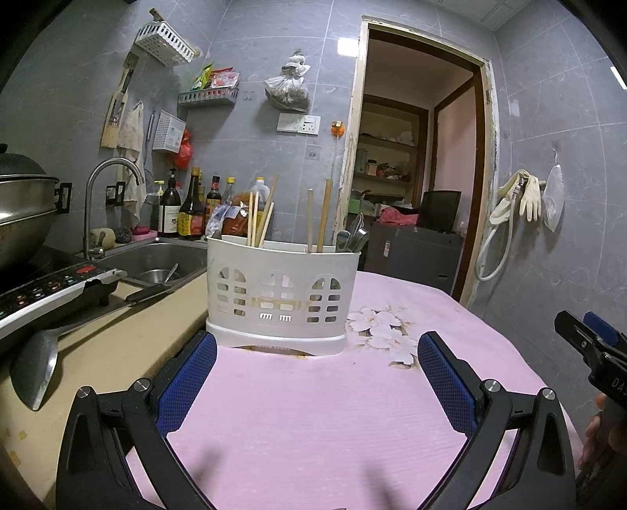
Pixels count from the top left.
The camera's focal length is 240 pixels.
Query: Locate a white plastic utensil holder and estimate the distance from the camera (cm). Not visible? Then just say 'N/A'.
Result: [282, 294], 26.3 centimetres
